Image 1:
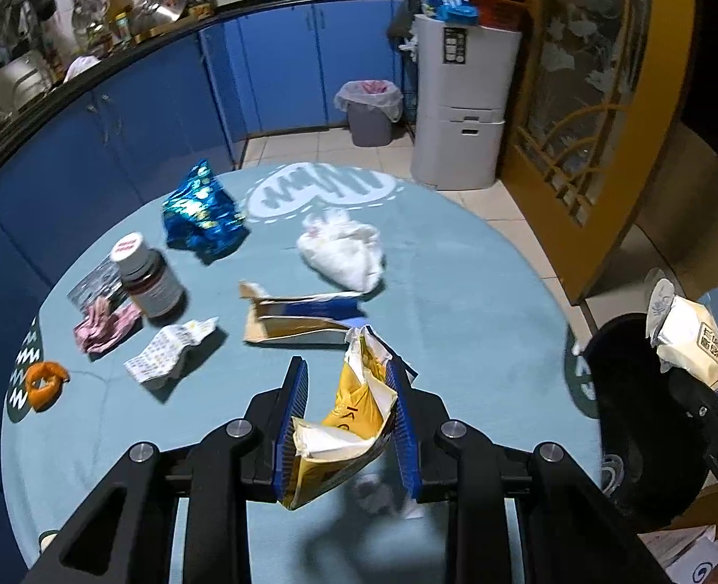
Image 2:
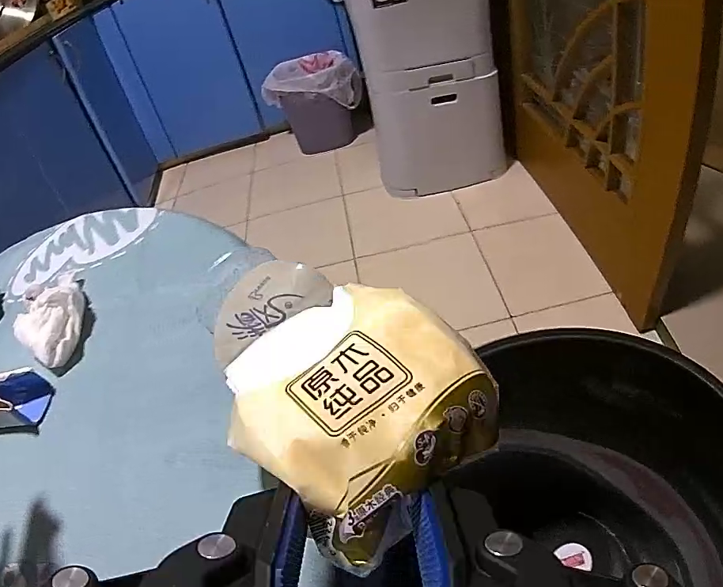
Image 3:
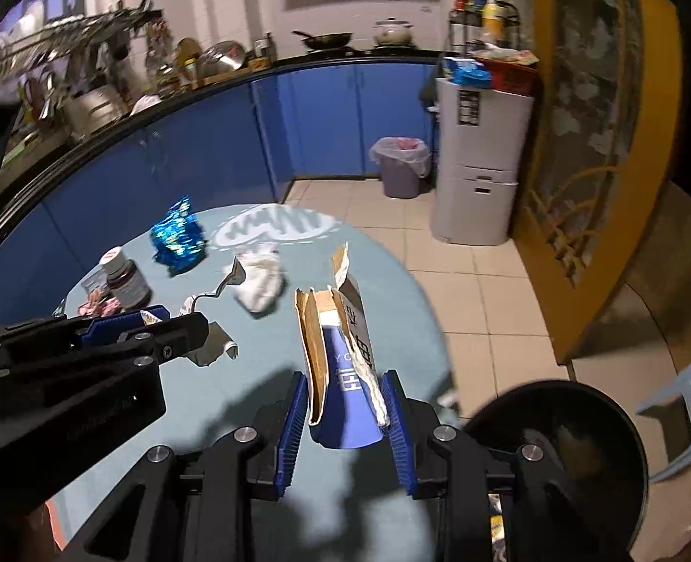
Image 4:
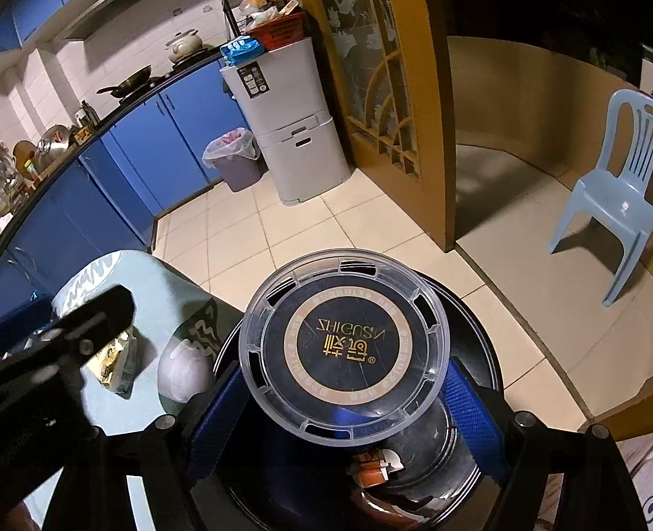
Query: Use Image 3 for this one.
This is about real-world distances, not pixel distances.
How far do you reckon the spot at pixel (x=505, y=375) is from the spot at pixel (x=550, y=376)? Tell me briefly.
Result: Around 0.175 metres, point to point.
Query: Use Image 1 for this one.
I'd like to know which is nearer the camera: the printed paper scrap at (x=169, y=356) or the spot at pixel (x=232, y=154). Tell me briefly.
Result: The closer one is the printed paper scrap at (x=169, y=356).
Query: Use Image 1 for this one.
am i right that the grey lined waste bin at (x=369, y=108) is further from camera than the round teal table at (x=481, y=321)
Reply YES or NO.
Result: YES
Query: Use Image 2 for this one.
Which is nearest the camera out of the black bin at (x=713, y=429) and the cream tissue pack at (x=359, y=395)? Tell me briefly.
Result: The cream tissue pack is nearer.
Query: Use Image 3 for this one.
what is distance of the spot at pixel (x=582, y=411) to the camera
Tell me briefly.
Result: Depth: 0.192 metres.
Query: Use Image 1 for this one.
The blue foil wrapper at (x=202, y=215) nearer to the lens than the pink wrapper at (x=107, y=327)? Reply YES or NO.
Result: NO
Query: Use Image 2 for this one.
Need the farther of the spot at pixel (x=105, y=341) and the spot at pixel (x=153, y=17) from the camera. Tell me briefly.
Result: The spot at pixel (x=153, y=17) is the more distant one.
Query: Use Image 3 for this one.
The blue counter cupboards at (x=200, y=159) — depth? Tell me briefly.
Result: Its depth is about 0.898 metres.
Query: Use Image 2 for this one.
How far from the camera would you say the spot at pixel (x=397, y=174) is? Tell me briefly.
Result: I'd estimate 1.316 metres.
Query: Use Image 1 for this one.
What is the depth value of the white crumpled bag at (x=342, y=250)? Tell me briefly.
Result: Its depth is about 0.242 metres.
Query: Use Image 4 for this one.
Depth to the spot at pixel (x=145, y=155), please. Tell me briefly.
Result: Estimated at 1.423 metres.
